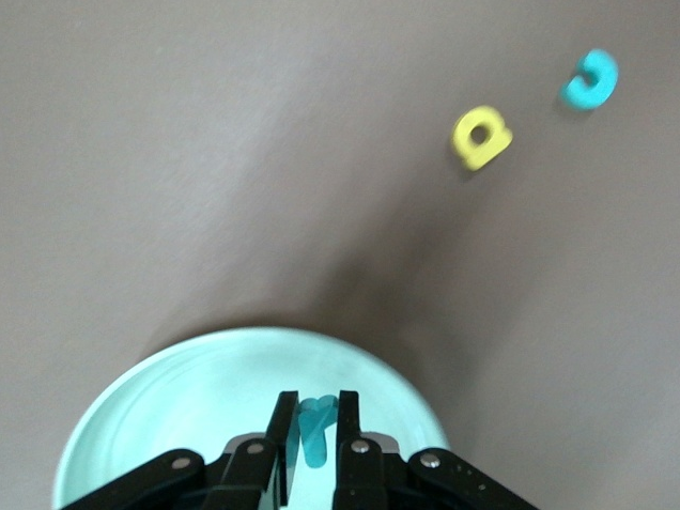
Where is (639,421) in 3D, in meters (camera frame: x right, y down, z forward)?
(0.181, 0.101, 0.245)

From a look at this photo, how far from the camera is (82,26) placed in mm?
185

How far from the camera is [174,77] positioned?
192 mm

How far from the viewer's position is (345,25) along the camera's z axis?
19.4 centimetres

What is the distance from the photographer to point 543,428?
0.241 metres

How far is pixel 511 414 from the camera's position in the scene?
23.7 centimetres

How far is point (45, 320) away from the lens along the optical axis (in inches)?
8.16

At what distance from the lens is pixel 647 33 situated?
205mm

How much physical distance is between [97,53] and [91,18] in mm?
15

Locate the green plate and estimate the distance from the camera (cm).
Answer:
(179, 404), 21.4 cm

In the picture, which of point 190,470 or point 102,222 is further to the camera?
point 102,222

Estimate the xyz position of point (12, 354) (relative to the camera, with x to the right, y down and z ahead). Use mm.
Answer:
(-166, 50, 209)

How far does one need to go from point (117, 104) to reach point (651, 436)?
0.349 meters

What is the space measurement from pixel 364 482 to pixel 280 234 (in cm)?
13.4

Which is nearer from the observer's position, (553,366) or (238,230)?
(238,230)

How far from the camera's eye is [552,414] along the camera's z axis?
0.239m

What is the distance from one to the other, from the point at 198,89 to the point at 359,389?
168 millimetres

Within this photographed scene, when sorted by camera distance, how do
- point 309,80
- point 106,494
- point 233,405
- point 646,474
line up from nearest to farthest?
point 106,494 < point 309,80 < point 233,405 < point 646,474
